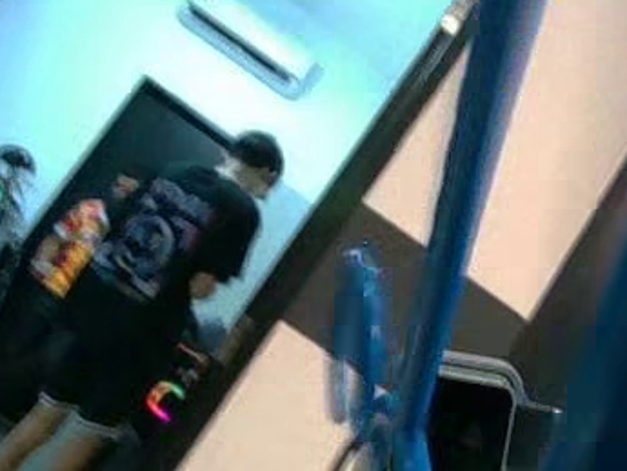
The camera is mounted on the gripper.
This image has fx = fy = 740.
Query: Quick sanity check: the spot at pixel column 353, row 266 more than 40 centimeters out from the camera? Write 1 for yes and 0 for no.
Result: 0
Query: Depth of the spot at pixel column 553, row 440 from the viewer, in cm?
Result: 7.0 centimeters, roughly.
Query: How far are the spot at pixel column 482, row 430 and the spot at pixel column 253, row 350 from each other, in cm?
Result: About 92.1 centimeters, straight-line.
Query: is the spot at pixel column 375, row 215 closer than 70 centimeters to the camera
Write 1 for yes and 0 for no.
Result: 0
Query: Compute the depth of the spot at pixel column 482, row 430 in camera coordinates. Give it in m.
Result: Maybe 0.235 meters.
